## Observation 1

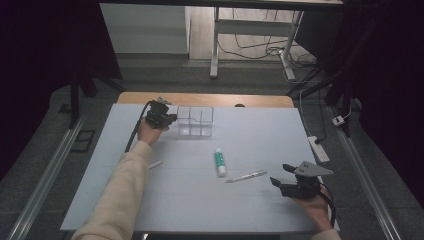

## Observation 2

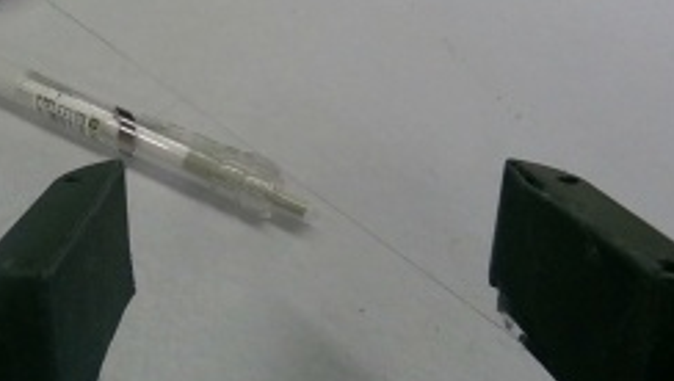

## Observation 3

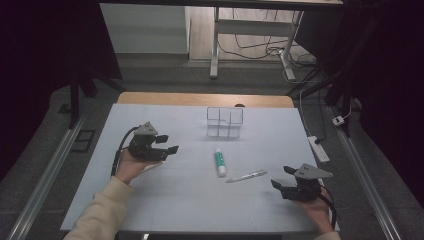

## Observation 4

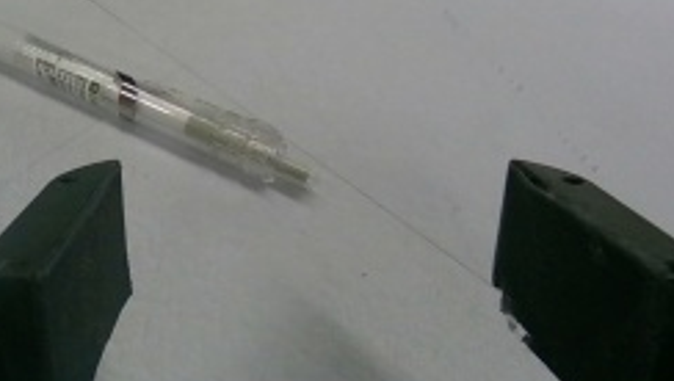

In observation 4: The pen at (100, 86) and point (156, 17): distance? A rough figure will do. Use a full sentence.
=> The 3D distance between the pen at (100, 86) and point (156, 17) comes to 45 mm.
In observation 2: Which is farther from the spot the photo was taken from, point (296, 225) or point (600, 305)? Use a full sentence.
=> Of point (296, 225) and point (600, 305), the one with the larger depth is point (296, 225).
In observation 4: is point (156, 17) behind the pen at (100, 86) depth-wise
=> yep
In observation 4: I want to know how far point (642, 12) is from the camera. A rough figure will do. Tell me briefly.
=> Point (642, 12) is at a depth of 240 mm.
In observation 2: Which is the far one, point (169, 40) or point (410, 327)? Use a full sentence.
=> Between point (169, 40) and point (410, 327), the greater distance from the camera belongs to point (169, 40).
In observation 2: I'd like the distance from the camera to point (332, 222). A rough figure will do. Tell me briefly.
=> The distance from the camera to point (332, 222) is 166 mm.
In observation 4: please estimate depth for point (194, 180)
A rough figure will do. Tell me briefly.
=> The depth of point (194, 180) is 160 mm.
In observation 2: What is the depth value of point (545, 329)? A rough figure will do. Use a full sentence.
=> The distance from the camera to point (545, 329) comes out to 93 mm.
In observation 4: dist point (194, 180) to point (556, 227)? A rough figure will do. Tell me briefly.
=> Point (194, 180) and point (556, 227) sit about 100 mm from each other.
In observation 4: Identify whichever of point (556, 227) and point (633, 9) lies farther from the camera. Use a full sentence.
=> From the camera's viewpoint, the farther of point (556, 227) and point (633, 9) is point (633, 9).
